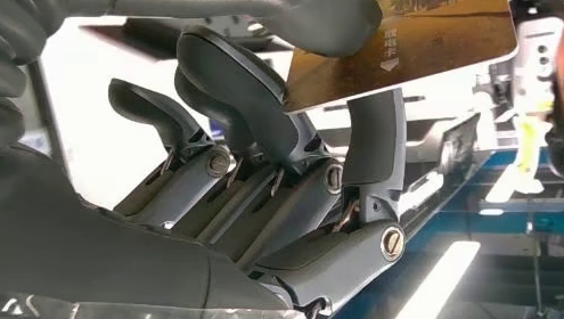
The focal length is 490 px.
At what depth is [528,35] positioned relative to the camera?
165.2cm

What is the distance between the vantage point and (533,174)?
1792 millimetres

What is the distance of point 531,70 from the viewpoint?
167.8 cm

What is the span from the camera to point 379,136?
13.8 centimetres

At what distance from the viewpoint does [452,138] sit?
4840 millimetres

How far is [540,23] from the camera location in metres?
1.60
